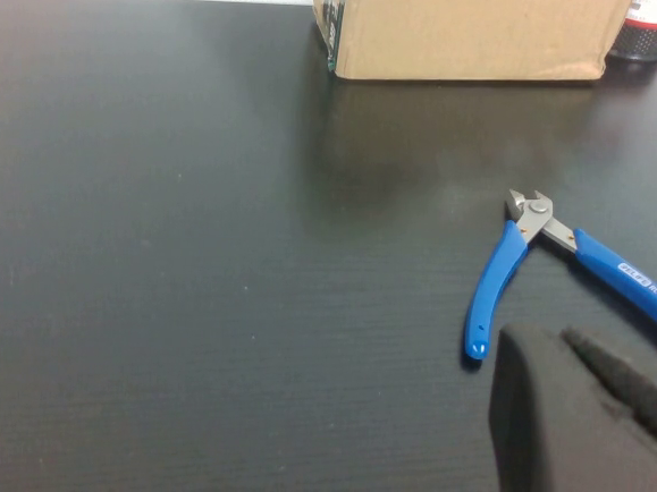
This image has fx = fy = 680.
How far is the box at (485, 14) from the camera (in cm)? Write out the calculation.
Real span ≈ 22.6 cm
Edges: (313, 14), (626, 14)
Span in the image = 626 − 313 = 313 px
Depth = focal length × real span / span in the image = 680 × 22.6 / 313 = 49.1 cm
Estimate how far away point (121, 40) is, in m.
0.514
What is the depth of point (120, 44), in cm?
50.7
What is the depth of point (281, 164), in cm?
39.1
